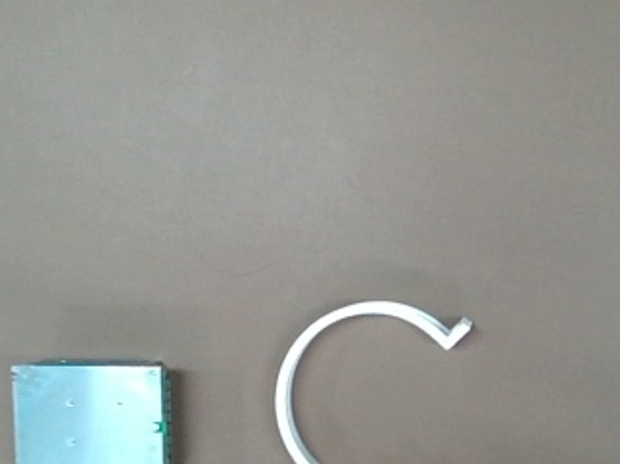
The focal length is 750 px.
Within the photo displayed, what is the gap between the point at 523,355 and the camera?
1.931ft

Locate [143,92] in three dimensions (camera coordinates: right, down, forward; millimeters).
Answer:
(-141, -117, 655)

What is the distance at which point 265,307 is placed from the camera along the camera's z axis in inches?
24.84

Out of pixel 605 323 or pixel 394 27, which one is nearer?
pixel 605 323

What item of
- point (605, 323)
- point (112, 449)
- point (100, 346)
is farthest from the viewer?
point (100, 346)

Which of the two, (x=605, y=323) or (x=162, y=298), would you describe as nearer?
(x=605, y=323)

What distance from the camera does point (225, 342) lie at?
637 millimetres

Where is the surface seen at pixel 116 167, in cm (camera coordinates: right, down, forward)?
(-16.5, -5.4, 65.9)

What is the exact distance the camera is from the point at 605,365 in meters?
0.58

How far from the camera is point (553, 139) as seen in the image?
58.9 centimetres

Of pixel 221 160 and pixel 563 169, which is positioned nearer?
pixel 563 169

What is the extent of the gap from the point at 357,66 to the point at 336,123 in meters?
0.05

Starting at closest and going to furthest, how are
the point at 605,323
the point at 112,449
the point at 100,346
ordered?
the point at 605,323 < the point at 112,449 < the point at 100,346

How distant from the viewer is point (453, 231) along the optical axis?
0.60 m

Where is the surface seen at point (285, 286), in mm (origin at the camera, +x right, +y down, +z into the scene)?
(-20, 46, 628)

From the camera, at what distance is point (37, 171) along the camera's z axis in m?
0.67

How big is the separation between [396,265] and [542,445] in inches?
7.47

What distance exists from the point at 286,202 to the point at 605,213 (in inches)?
10.21

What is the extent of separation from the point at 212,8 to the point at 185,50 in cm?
4.2

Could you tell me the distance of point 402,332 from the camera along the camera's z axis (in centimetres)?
60.8

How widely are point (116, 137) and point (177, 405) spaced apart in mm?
237

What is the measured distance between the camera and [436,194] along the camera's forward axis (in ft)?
1.99

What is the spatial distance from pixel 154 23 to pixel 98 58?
5.7 centimetres
